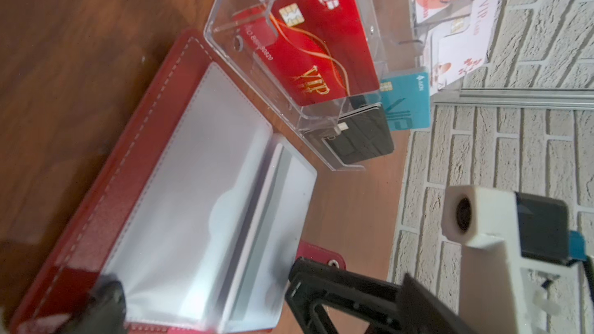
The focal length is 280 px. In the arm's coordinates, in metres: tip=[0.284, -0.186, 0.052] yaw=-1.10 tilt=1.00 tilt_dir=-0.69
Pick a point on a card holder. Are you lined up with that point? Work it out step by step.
Card holder: at (135, 142)
Spot straight below the gripper: (192, 262)
Error right in the picture: about -0.020 m
Error up in the picture: about 0.049 m
Picture right, in the arm's axes = (cos(yaw), sin(yaw)) = (cos(-1.10), sin(-1.10)) = (0.454, -0.891)
Picture up, in the arm's axes = (-sin(yaw), cos(yaw)) = (0.891, 0.454)
Move = error right * picture right + error up * picture up = -0.020 * (0.454, -0.891) + 0.049 * (0.891, 0.454) = (0.035, 0.040) m
Goal = tip + move = (0.284, -0.186) + (0.035, 0.040) = (0.319, -0.146) m
Distance to move = sqrt(0.035^2 + 0.040^2) = 0.053 m
Lined up (within 0.02 m)? 0.053 >= 0.02, so no
